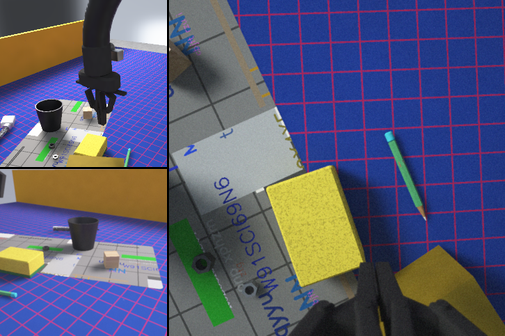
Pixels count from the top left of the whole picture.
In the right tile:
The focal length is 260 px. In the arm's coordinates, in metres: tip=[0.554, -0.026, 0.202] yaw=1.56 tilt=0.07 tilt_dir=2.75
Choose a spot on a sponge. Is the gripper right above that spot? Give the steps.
Sponge: at (317, 225)
Going straight down, the gripper lands at: (362, 222)
Error right in the picture: about -0.039 m
Error up in the picture: about 0.007 m
Picture right, in the arm's axes = (cos(yaw), sin(yaw)) = (cos(1.56), sin(1.56)) = (0.011, 1.000)
Picture up, in the arm's axes = (-sin(yaw), cos(yaw)) = (-1.000, 0.011)
Move = error right * picture right + error up * picture up = -0.039 * (0.011, 1.000) + 0.007 * (-1.000, 0.011) = (-0.007, -0.039) m
Target = tip + move = (0.554, -0.026) + (-0.007, -0.039) = (0.547, -0.065) m
Length of the move = sqrt((-0.007)^2 + (-0.039)^2) = 0.040 m
Lined up (within 0.02 m)? 0.040 >= 0.02, so no
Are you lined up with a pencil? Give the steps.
Pencil: at (405, 172)
Going straight down, the gripper lands at: (362, 222)
Error right in the picture: about 0.039 m
Error up in the picture: about 0.048 m
Picture right, in the arm's axes = (cos(yaw), sin(yaw)) = (cos(1.56), sin(1.56)) = (0.011, 1.000)
Picture up, in the arm's axes = (-sin(yaw), cos(yaw)) = (-1.000, 0.011)
Move = error right * picture right + error up * picture up = 0.039 * (0.011, 1.000) + 0.048 * (-1.000, 0.011) = (-0.048, 0.040) m
Target = tip + move = (0.554, -0.026) + (-0.048, 0.040) = (0.506, 0.014) m
Length of the move = sqrt((-0.048)^2 + 0.040^2) = 0.062 m
Lined up (within 0.02 m)? 0.062 >= 0.02, so no
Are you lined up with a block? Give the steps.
Block: at (449, 286)
Going straight down, the gripper lands at: (362, 222)
Error right in the picture: about 0.060 m
Error up in the picture: about -0.031 m
Picture right, in the arm's axes = (cos(yaw), sin(yaw)) = (cos(1.56), sin(1.56)) = (0.011, 1.000)
Picture up, in the arm's axes = (-sin(yaw), cos(yaw)) = (-1.000, 0.011)
Move = error right * picture right + error up * picture up = 0.060 * (0.011, 1.000) + (-0.031) * (-1.000, 0.011) = (0.032, 0.060) m
Target = tip + move = (0.554, -0.026) + (0.032, 0.060) = (0.586, 0.034) m
Length of the move = sqrt(0.032^2 + 0.060^2) = 0.068 m
Lined up (within 0.02 m)? 0.068 >= 0.02, so no
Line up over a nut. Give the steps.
Nut: at (247, 291)
Going straight down, the gripper lands at: (362, 222)
Error right in the picture: about -0.107 m
Error up in the picture: about -0.063 m
Picture right, in the arm's axes = (cos(yaw), sin(yaw)) = (cos(1.56), sin(1.56)) = (0.011, 1.000)
Picture up, in the arm's axes = (-sin(yaw), cos(yaw)) = (-1.000, 0.011)
Move = error right * picture right + error up * picture up = -0.107 * (0.011, 1.000) + (-0.063) * (-1.000, 0.011) = (0.062, -0.108) m
Target = tip + move = (0.554, -0.026) + (0.062, -0.108) = (0.616, -0.134) m
Length of the move = sqrt(0.062^2 + (-0.108)^2) = 0.125 m
Lined up before the move (within 0.02 m)? 0.125 >= 0.02, so no
